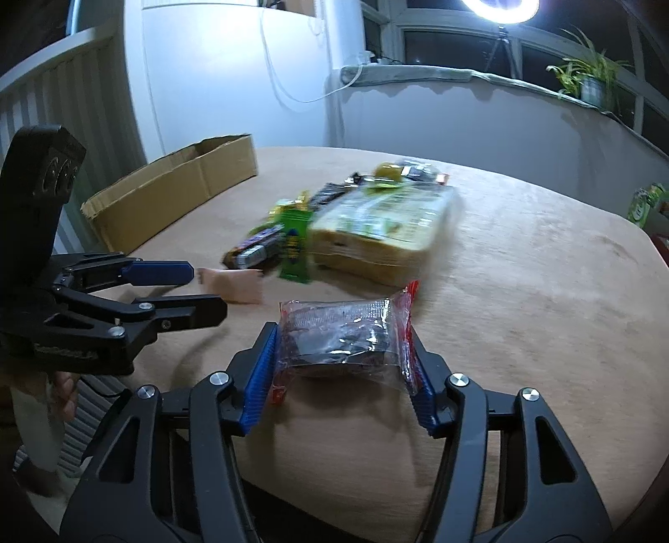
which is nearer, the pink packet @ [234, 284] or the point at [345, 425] The point at [345, 425] is in front.
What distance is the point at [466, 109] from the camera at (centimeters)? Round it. 57 cm from the camera.
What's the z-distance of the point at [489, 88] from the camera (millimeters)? 496 mm or so.
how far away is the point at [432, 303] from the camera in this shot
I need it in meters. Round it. The depth is 0.15 m.
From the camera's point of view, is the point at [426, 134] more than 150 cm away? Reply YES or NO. NO
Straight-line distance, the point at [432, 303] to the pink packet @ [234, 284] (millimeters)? They're about 122 mm apart.
